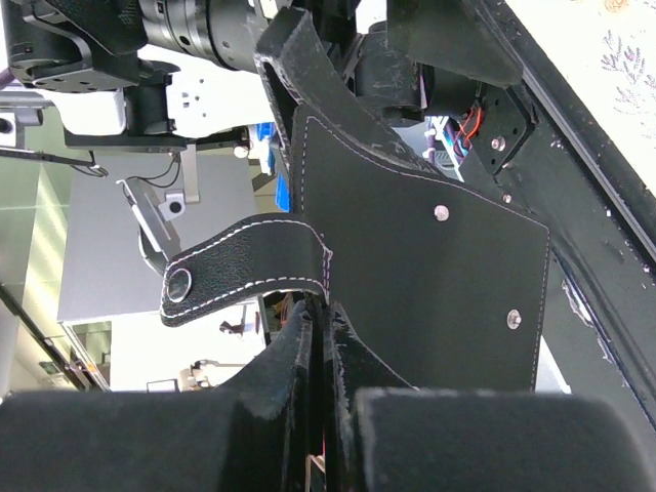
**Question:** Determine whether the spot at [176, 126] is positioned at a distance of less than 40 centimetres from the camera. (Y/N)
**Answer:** N.

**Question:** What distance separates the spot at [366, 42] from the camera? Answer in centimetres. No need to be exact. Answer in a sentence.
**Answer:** The distance between the lens and the spot at [366, 42] is 40 centimetres.

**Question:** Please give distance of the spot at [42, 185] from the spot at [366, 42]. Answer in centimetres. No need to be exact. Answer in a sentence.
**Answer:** The actual distance between the spot at [42, 185] and the spot at [366, 42] is close to 359 centimetres.

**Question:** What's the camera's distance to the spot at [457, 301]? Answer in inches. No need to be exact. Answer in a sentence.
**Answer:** The spot at [457, 301] has a depth from the camera of 7 inches.

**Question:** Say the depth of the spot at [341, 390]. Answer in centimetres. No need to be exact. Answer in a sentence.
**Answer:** The spot at [341, 390] lies at roughly 8 centimetres from the camera.

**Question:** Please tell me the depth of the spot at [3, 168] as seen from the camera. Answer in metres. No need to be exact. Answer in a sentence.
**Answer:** The spot at [3, 168] is at a depth of 3.10 metres.

